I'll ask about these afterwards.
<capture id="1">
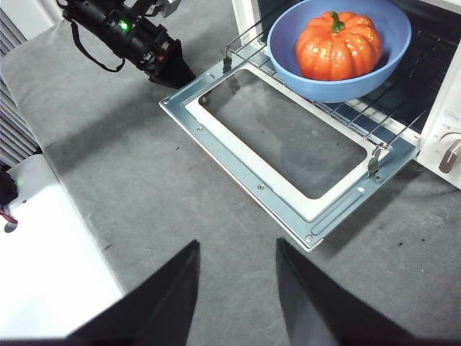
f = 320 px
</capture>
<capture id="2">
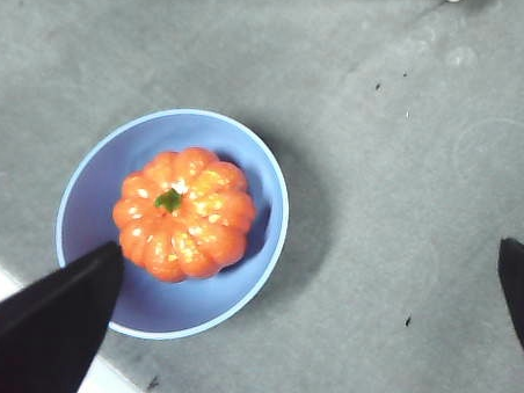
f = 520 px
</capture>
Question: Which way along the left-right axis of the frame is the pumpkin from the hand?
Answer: left

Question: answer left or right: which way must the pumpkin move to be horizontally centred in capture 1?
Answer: left

